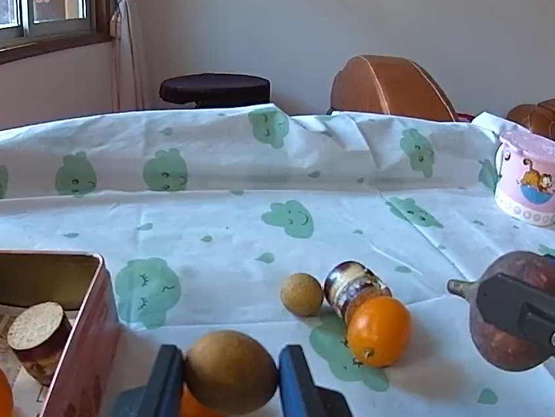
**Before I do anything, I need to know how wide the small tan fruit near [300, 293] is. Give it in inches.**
1.1 in

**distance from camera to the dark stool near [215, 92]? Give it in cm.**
192.9 cm

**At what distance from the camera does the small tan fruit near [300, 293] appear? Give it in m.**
0.236 m

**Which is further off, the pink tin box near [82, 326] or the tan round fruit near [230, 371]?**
the pink tin box

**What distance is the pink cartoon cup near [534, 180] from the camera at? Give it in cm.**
33.9 cm

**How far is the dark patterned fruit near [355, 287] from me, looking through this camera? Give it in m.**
0.221 m

